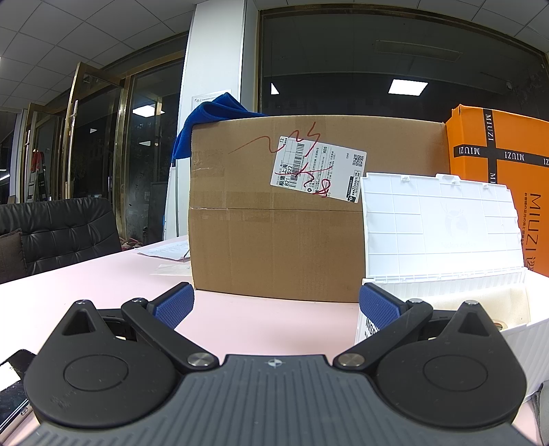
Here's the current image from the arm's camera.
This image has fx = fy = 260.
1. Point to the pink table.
(261, 323)
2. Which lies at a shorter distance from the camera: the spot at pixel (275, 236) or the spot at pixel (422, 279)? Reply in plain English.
In this photo, of the spot at pixel (275, 236) and the spot at pixel (422, 279), the one closer to the camera is the spot at pixel (422, 279).
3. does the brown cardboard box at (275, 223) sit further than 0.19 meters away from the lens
Yes
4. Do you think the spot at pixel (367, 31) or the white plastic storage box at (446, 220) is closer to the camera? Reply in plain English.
From the camera's viewpoint, the closer of the spot at pixel (367, 31) and the white plastic storage box at (446, 220) is the white plastic storage box at (446, 220).
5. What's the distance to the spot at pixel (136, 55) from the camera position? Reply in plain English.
In camera coordinates, the spot at pixel (136, 55) has a depth of 2.187 meters.
